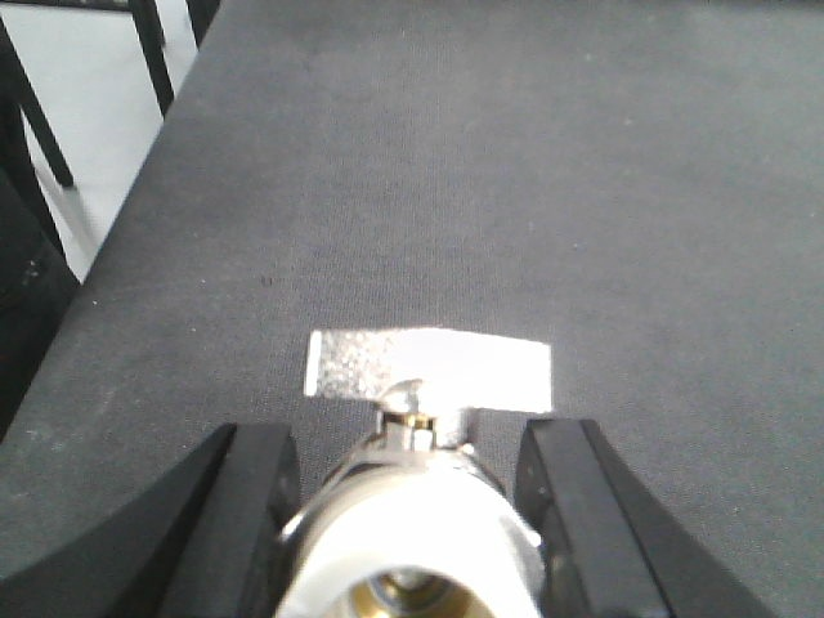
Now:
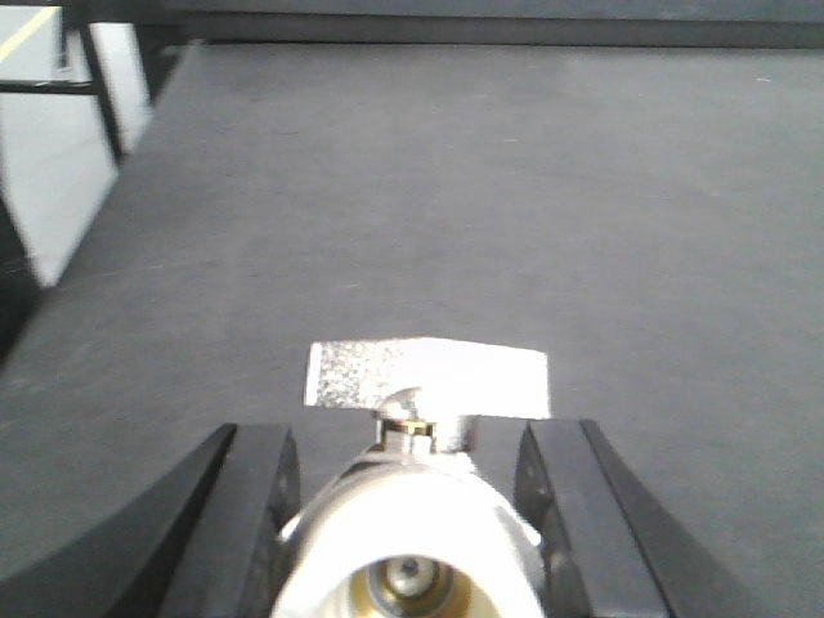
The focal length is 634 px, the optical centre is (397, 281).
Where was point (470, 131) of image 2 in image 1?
[575, 108]
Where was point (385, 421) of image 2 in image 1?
moved
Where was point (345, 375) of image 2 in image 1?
moved
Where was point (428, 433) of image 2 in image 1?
moved
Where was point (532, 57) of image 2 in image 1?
[649, 5]
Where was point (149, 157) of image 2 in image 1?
[190, 126]
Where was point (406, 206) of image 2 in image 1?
[495, 209]
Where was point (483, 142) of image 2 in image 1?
[591, 122]
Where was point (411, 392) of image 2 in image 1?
moved
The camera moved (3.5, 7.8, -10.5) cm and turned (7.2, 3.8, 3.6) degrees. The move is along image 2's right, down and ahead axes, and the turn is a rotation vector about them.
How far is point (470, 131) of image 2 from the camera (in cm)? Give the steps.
Match in image 1: (575, 108)
Lens distortion: small
With the camera's turn undone = (575, 108) rotated by (-7.2, -3.8, -3.6) degrees = (518, 184)
Disparity in y = 184 - 131 = 53 px
Pixels from centre = 184 - 281 = -97 px
Depth = (focal length * move down - pixels from centre * move ahead) / disparity = (634 * 7.8 - (-97) * (-10.5)) / 53 = (4945.2 - 1018.5) / 53 = 3926.7 / 53 = 74.1 cm
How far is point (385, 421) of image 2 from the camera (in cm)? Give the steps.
Match in image 1: it moved, so can't triangulate
Depth: about 11.7 cm
